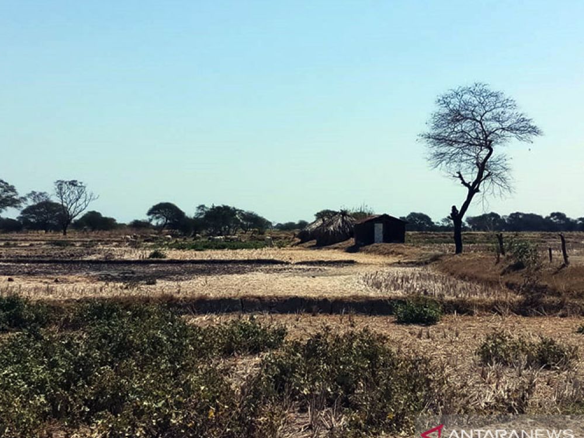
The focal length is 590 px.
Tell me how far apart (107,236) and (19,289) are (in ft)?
184

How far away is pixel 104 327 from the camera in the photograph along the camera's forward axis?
347 inches

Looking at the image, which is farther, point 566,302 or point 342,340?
point 566,302

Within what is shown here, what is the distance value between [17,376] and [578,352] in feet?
23.7

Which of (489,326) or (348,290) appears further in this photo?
(348,290)

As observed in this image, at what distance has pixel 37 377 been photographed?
593 centimetres

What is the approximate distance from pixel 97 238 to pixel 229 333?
57203 mm

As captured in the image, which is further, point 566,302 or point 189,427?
point 566,302

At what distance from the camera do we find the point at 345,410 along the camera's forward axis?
5782 mm

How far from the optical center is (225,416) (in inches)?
198

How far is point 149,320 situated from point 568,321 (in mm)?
8408

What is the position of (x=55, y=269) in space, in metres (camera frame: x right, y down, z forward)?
(-9.24, 1.99, 23.18)

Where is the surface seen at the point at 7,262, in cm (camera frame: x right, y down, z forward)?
(-1271, 197, 2658)

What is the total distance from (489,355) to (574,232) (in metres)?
78.0

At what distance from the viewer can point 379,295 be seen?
568 inches

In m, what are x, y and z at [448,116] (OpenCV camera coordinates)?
(7.92, -5.21, 29.52)

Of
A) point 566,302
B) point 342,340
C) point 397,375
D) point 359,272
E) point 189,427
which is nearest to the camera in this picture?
point 189,427

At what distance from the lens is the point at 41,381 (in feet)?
19.5

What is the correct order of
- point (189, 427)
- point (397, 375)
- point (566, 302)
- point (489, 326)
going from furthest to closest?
1. point (566, 302)
2. point (489, 326)
3. point (397, 375)
4. point (189, 427)

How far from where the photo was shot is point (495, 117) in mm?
28680

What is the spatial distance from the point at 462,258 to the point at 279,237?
40.4m

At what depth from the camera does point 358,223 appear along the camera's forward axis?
135 ft

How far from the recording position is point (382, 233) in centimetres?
4030
